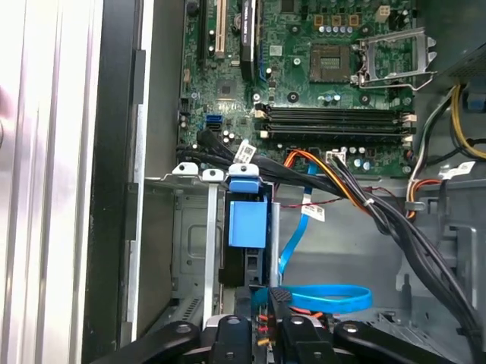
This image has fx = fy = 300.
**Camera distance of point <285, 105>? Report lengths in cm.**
I'd say 31.8 cm.

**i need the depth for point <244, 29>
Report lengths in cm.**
I'd estimate 25.3 cm.

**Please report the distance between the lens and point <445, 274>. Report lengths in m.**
Approximately 0.208 m.

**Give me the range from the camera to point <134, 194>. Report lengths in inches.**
It's 6.5 in away.

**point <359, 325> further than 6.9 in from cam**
no

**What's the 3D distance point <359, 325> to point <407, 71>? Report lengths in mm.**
Close to 287 mm.

